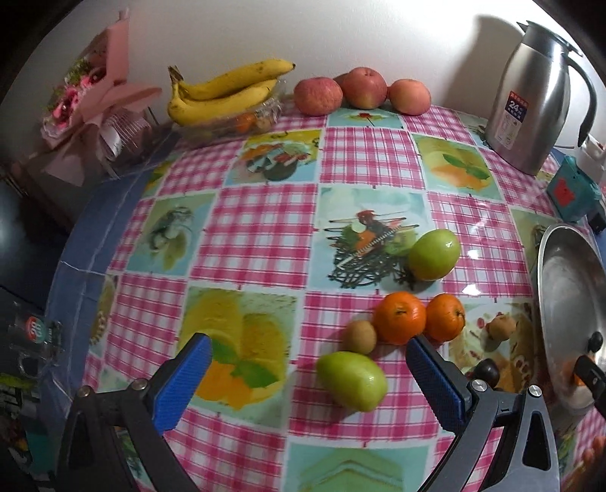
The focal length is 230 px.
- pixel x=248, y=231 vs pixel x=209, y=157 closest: Pixel x=248, y=231.
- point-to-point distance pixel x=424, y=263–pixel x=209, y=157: 327 millimeters.
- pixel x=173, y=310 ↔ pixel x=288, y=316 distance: 124 millimeters.
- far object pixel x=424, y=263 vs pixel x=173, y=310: Pixel x=173, y=310.
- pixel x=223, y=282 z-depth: 215 millimeters.
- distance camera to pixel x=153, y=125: 377 millimeters.
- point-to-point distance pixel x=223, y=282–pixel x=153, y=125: 466 millimeters.
